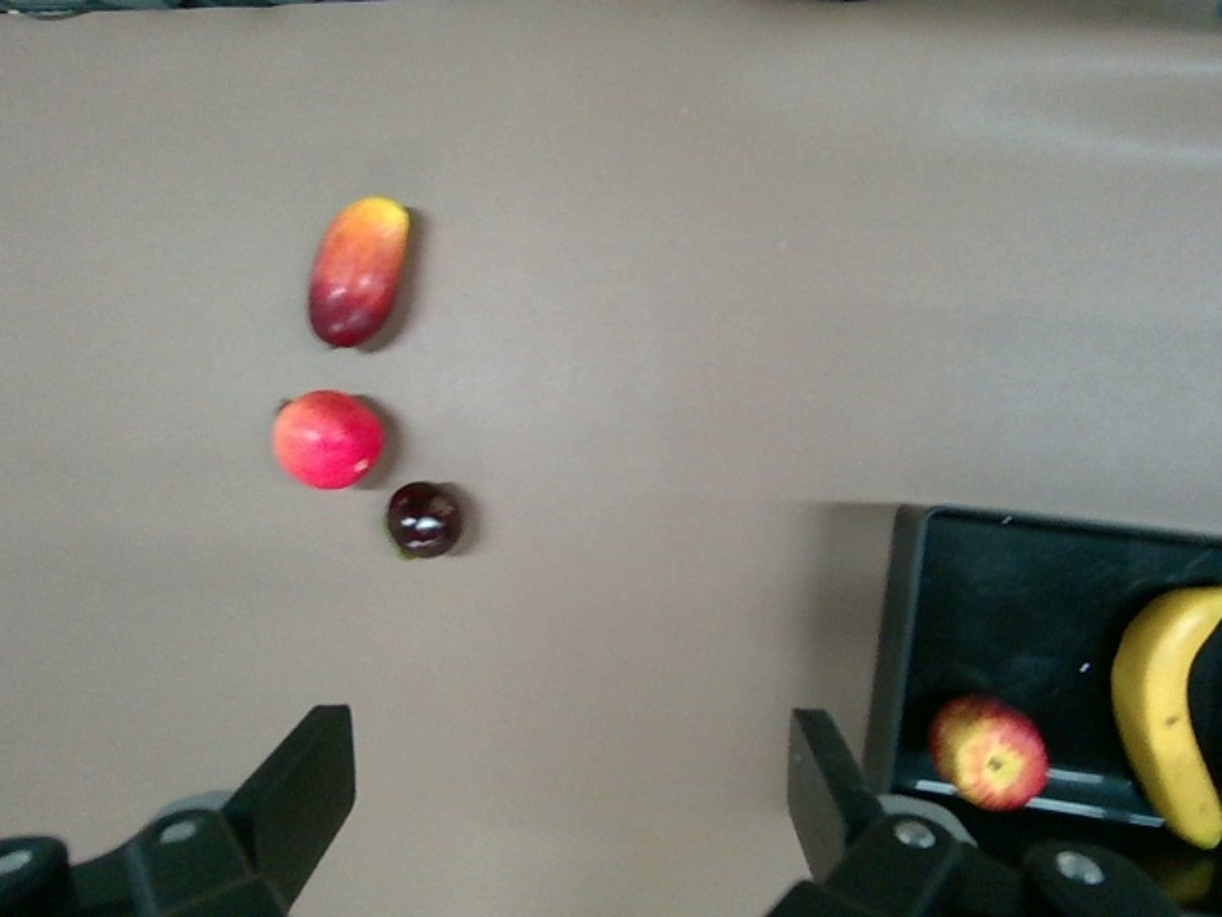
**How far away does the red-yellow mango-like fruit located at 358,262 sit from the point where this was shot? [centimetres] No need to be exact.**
56 centimetres

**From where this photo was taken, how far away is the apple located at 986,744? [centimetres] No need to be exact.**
50 centimetres

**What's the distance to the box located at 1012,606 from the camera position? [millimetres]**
555 millimetres

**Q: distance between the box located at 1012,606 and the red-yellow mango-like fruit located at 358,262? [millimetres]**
558 millimetres

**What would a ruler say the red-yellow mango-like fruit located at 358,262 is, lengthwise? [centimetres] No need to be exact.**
12 centimetres

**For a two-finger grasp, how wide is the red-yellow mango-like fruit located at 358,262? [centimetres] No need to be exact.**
6 centimetres

